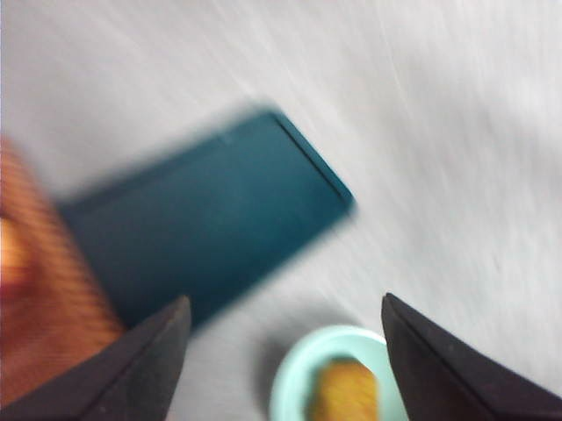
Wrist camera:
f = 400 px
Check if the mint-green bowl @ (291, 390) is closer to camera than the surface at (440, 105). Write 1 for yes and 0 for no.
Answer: 1
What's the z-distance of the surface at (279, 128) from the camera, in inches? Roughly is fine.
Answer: The depth is 18 inches.
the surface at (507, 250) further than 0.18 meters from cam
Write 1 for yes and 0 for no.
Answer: 1
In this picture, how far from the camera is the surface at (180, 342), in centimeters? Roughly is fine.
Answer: Maybe 11 centimeters.
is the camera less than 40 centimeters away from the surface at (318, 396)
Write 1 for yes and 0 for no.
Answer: 1
